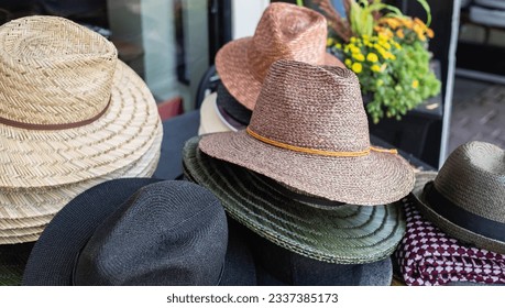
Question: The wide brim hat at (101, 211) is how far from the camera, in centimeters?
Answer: 139.8 cm.

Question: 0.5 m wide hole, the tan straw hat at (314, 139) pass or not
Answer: Yes.

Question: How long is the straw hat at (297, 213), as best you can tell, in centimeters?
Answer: Best guess, 38.3 cm.

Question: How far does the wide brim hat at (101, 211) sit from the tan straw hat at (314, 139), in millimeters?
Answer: Around 366 mm.

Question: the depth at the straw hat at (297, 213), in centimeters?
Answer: Depth: 149.1 cm.

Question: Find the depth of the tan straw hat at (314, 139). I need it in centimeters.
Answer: Depth: 147.6 cm.

